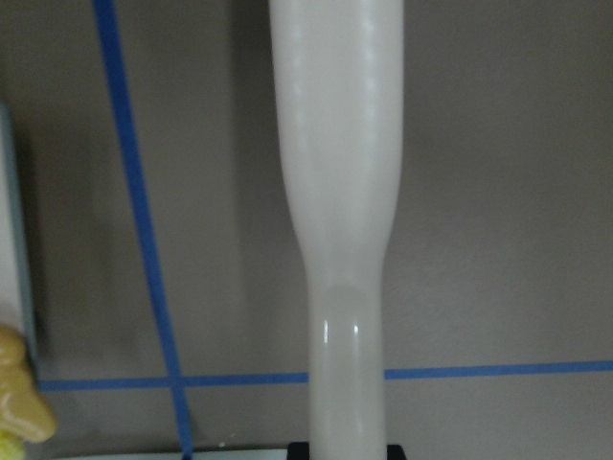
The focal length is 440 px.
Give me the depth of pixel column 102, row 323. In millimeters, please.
around 306 millimeters

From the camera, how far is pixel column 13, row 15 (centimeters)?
around 21.5 centimeters

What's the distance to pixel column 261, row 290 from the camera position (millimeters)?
around 295 millimeters

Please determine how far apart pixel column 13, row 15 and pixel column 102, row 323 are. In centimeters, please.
around 19.3 centimeters

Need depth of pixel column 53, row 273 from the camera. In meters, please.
around 0.284 meters

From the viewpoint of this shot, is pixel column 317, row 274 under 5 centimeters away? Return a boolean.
false

